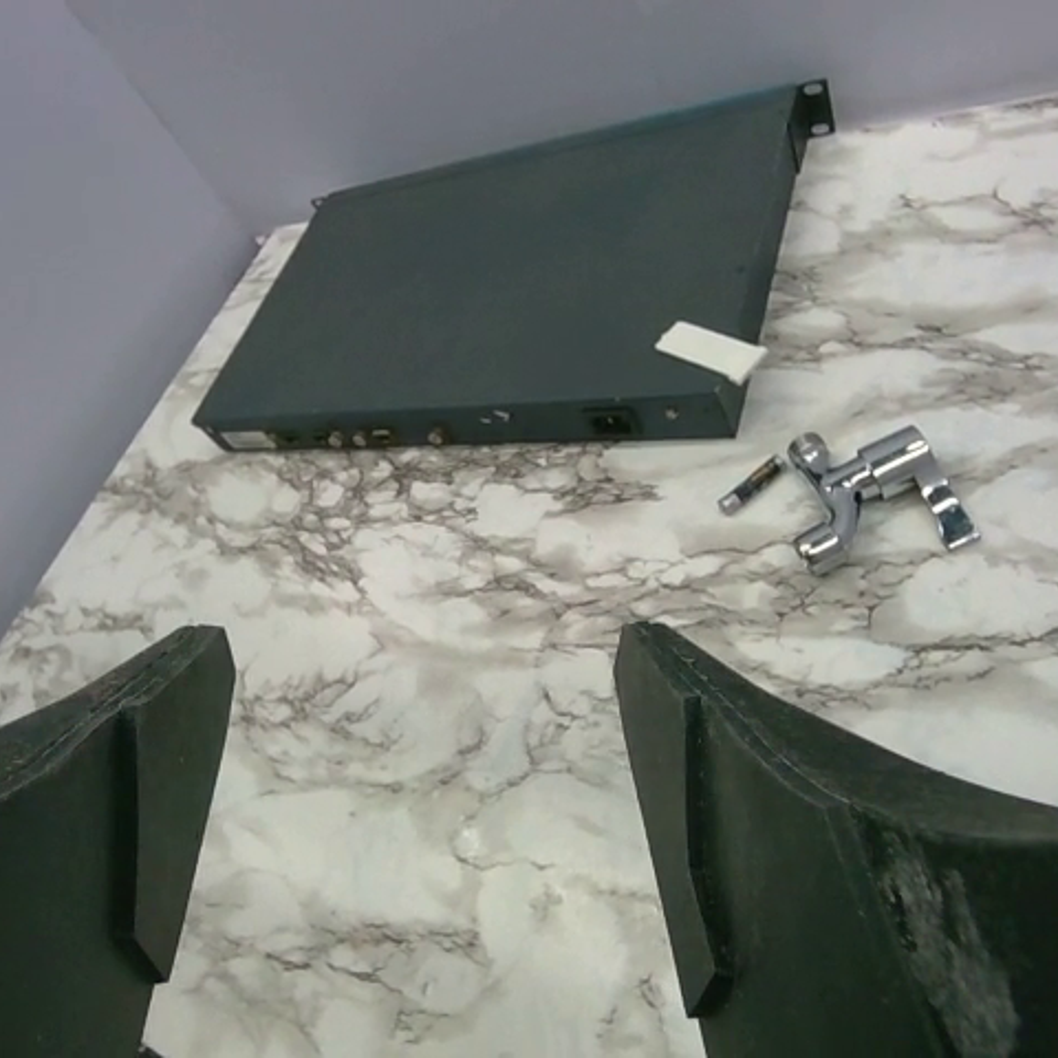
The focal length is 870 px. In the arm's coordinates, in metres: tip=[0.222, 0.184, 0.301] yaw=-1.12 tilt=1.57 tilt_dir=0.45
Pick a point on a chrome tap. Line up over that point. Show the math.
Chrome tap: pixel (895, 463)
Spot straight below the gripper: (769, 991)
Gap right in the picture ~ 0.120 m
Gap up in the picture ~ 0.215 m
Picture right, in the arm's axes = (cos(yaw), sin(yaw)) = (cos(-1.12), sin(-1.12)) = (0.436, -0.900)
Picture up, in the arm's axes = (-sin(yaw), cos(yaw)) = (0.900, 0.436)
Move = gap right * picture right + gap up * picture up = 0.120 * (0.436, -0.900) + 0.215 * (0.900, 0.436) = (0.246, -0.014) m
Goal = tip + move = (0.222, 0.184) + (0.246, -0.014) = (0.468, 0.170) m
Distance to move = sqrt(0.246**2 + (-0.014)**2) = 0.246 m
Lined up already (within 0.02 m)? 0.246 >= 0.02, so no
